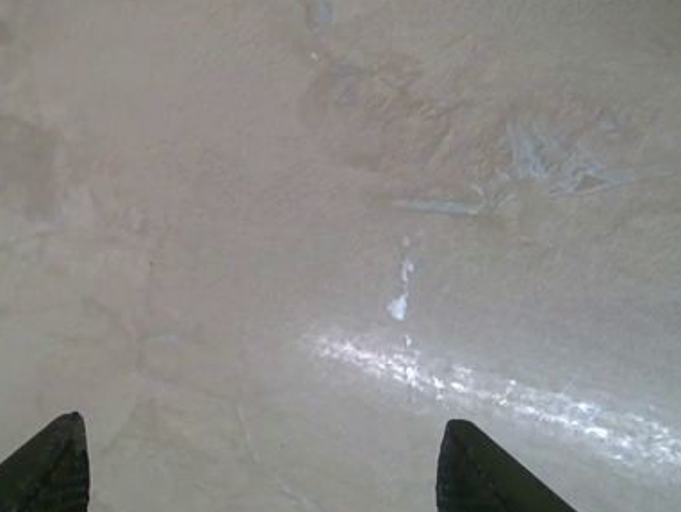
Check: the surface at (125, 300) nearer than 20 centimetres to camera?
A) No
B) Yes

A

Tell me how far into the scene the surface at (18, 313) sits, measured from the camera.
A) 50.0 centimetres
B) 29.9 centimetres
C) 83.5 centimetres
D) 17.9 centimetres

B

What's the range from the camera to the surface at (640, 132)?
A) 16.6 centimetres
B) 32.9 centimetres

A

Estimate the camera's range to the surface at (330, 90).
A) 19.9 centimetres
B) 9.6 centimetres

A

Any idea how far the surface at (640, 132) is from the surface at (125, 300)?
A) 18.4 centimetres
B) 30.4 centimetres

A

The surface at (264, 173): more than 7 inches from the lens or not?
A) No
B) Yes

B

